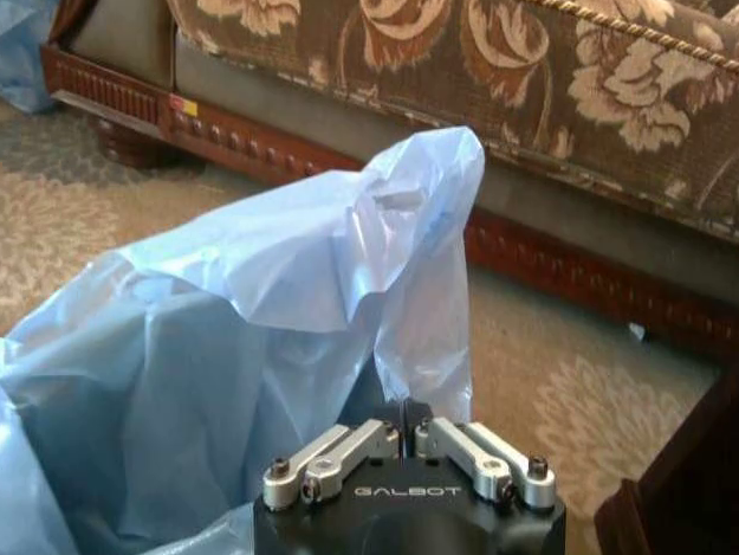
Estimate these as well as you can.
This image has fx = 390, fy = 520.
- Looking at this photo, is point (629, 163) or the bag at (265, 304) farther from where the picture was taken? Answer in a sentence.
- Of point (629, 163) and the bag at (265, 304), the more remote from the camera is point (629, 163).
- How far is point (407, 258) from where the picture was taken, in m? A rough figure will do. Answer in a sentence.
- From the lens, point (407, 258) is about 0.22 m away.
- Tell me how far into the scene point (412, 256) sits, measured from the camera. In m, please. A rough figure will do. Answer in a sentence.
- Point (412, 256) appears at a camera distance of 0.22 m.
